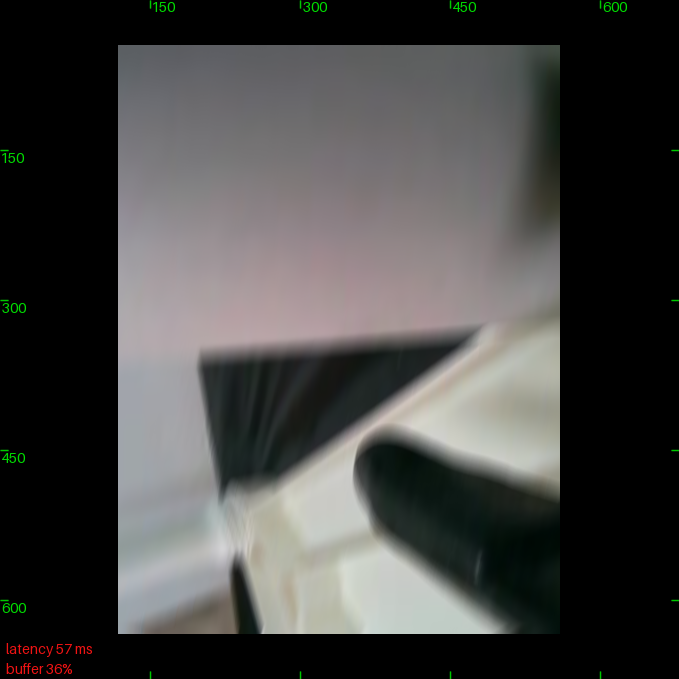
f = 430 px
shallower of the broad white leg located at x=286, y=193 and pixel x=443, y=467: broad white leg located at x=286, y=193
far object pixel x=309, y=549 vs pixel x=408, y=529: pixel x=309, y=549
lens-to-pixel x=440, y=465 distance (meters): 0.081
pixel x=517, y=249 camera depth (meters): 0.063
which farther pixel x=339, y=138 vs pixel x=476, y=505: pixel x=476, y=505
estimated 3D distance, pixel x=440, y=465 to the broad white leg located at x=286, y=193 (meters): 0.060
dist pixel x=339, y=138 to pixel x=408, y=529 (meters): 0.062
